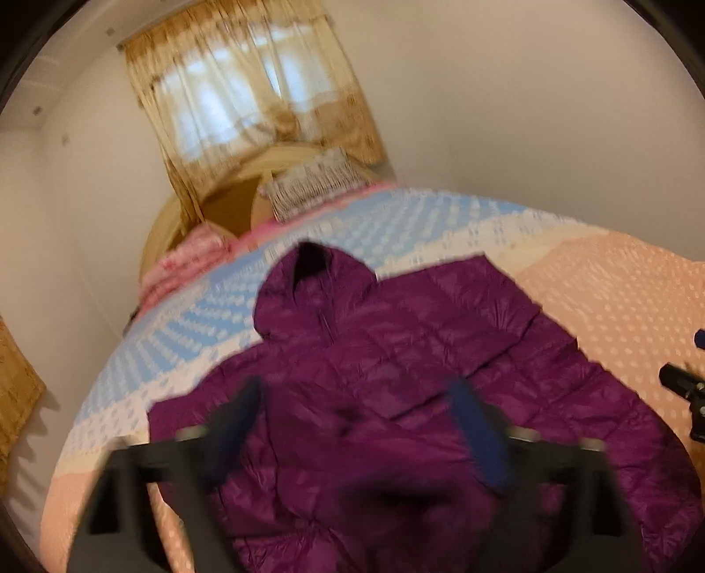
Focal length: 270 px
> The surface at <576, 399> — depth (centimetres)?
15.5 cm
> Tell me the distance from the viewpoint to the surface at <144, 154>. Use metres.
1.207 m
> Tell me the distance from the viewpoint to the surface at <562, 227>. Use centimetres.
43.7 cm
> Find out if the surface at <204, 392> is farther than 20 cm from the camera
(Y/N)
Y
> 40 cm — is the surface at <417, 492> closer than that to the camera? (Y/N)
Y
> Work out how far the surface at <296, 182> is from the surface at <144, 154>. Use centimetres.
116.0 cm
